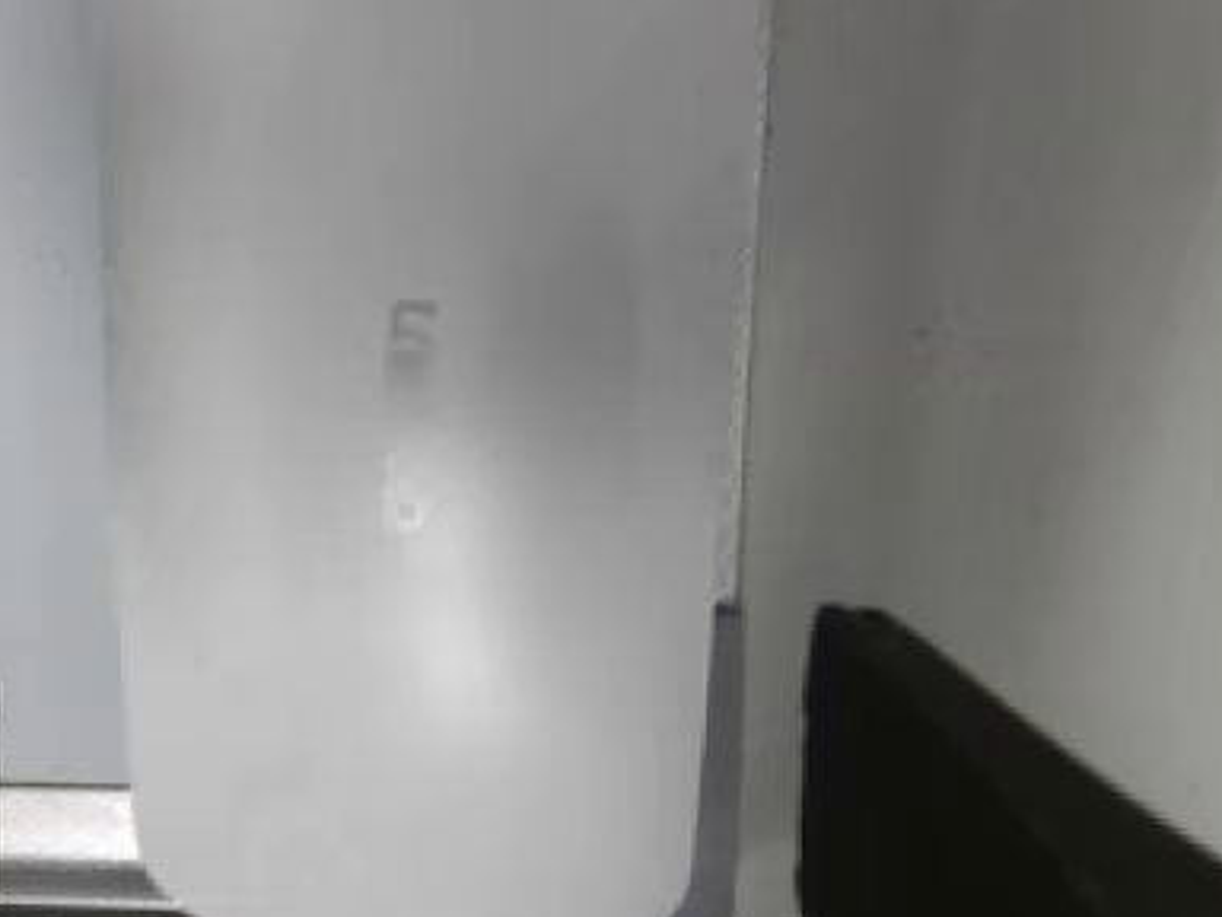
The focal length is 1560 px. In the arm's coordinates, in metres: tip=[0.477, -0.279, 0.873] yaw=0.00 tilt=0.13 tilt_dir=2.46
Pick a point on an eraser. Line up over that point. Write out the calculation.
Eraser: pixel (415, 326)
Where the gripper would land: (420, 525)
Gap right in the picture ≈ -0.001 m
Gap up in the picture ≈ 0.021 m
Picture right, in the arm's axes = (cos(yaw), sin(yaw)) = (cos(0.00), sin(0.00)) = (1.000, 0.000)
Picture up, in the arm's axes = (-sin(yaw), cos(yaw)) = (0.000, 1.000)
Move = gap right · picture right + gap up · picture up = -0.001 · (1.000, 0.000) + 0.021 · (0.000, 1.000) = (-0.001, 0.021) m
New position = tip + move = (0.477, -0.279) + (-0.001, 0.021) = (0.476, -0.258) m
Length of the move = √((-0.001)² + 0.021²) = 0.021 m
Lined up to begin with (within 0.02 m)? 0.021 ≥ 0.02, so no
